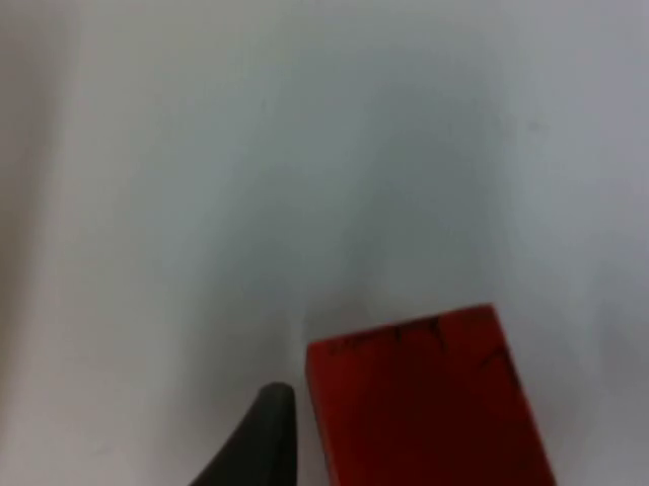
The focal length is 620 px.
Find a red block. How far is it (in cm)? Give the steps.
Position in the image: (426, 400)
Endpoints: (322, 438), (524, 393)
Apparent size = sqrt((524 - 322)^2 + (438 - 393)^2) = 207 px
Physical size ≈ 4.9 cm
Depth = focal length * physical size / apparent size = 620 * 4.9 / 207 = 14.7 cm
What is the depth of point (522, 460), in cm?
14.0
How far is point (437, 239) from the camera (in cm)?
21.5
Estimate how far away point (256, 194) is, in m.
0.217
